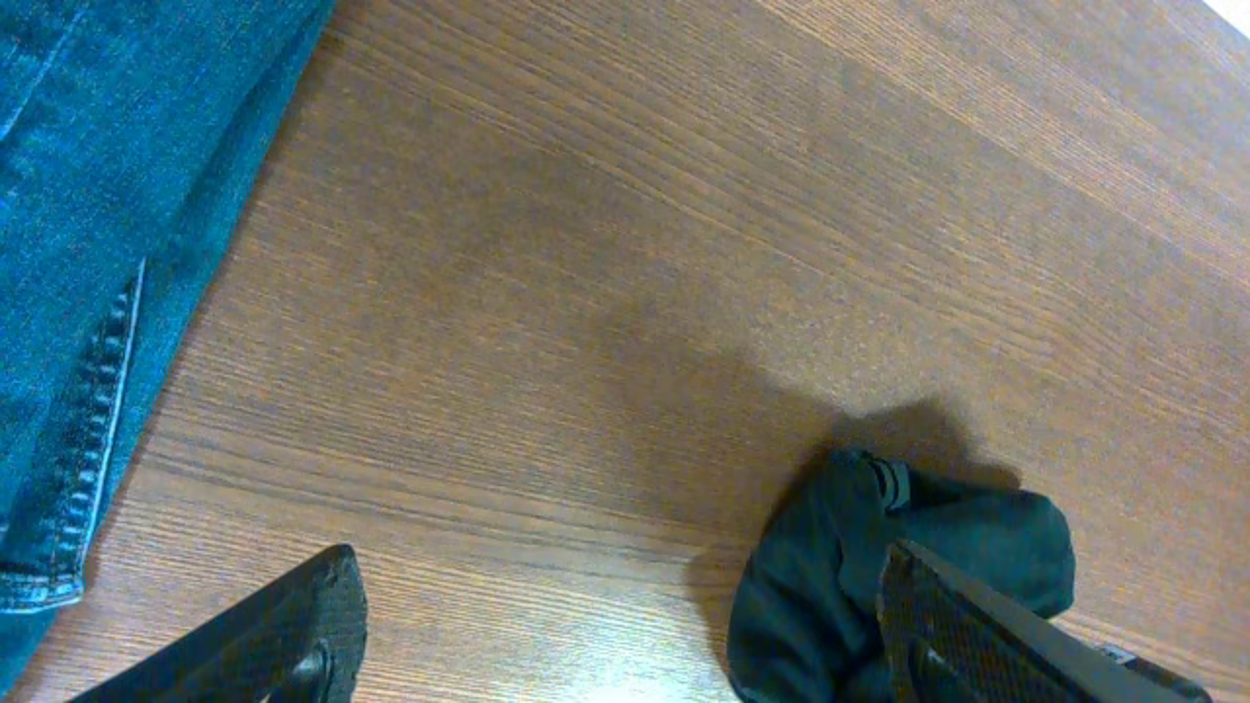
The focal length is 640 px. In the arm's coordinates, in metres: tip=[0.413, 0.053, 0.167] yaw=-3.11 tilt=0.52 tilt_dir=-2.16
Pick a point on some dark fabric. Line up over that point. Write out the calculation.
Dark fabric: at (805, 635)
Going straight down, the gripper lands at: (489, 415)
Error right in the image ≈ 0.132 m
Error up in the image ≈ -0.097 m
Image right, in the arm's axes = (cos(yaw), sin(yaw)) = (cos(-3.11), sin(-3.11)) = (-1.000, -0.032)
Image up, in the arm's axes = (-sin(yaw), cos(yaw)) = (0.032, -1.000)
Move = error right * image right + error up * image up = 0.132 * (-1.000, -0.032) + (-0.097) * (0.032, -1.000) = (-0.135, 0.093) m
Goal = tip + move = (0.413, 0.053) + (-0.135, 0.093) = (0.278, 0.146) m
Length of the move = sqrt((-0.135)^2 + 0.093^2) = 0.164 m
Already lined up (within 0.02 m)? 0.164 >= 0.02, so no
